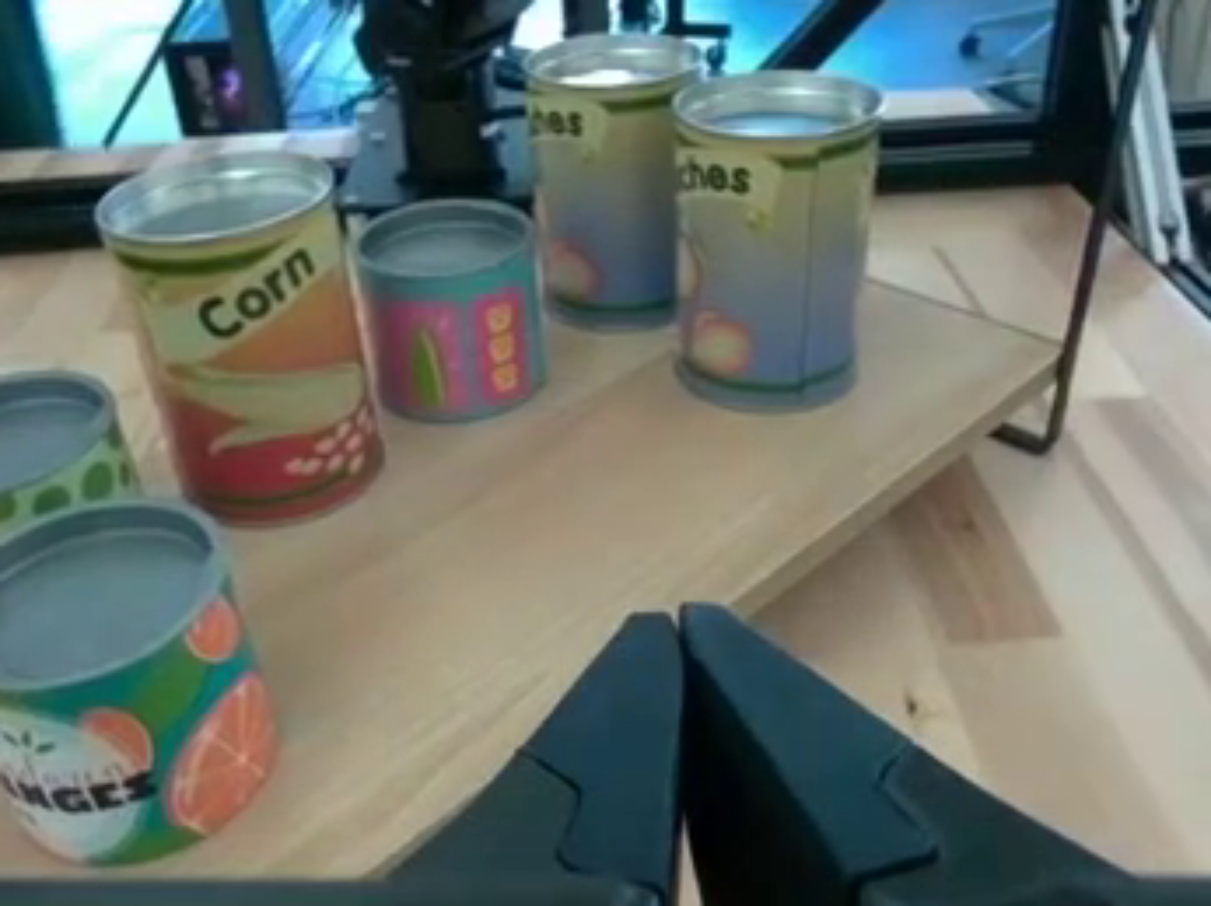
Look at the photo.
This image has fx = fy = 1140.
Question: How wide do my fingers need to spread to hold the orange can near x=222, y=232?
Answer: 6.1 cm

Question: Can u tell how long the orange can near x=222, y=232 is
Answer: 11.1 cm

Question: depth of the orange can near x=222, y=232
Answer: 30.4 cm

